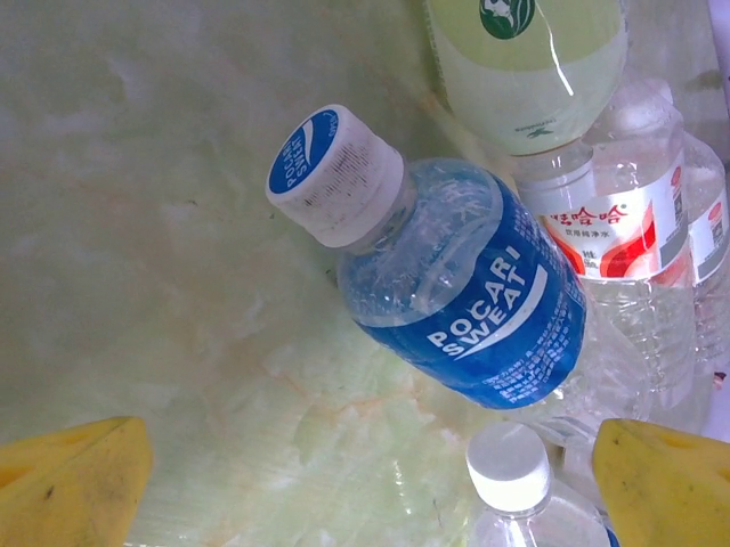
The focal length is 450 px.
[request] A robot ignoring depth compares the image sizes of the blue-labelled Pocari Sweat bottle near (456, 309) and the white-capped bottle near (511, 465). Would it overestimate or underestimate the true size of the blue-labelled Pocari Sweat bottle near (456, 309) relative to the white-capped bottle near (511, 465)?
[reply] overestimate
[request] Looking at this photo's reflection in a mirror, which side of the picture is the white-capped bottle near (511, 465) on, right or left?
[reply] left
